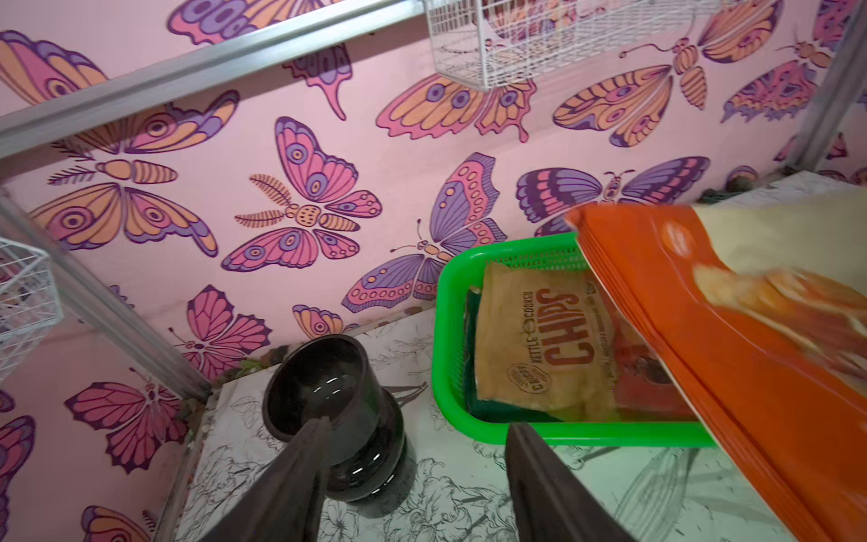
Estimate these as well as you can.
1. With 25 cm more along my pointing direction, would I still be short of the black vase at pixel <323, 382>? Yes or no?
no
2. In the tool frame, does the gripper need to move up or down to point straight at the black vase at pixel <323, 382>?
down
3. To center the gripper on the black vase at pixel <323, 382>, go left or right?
left
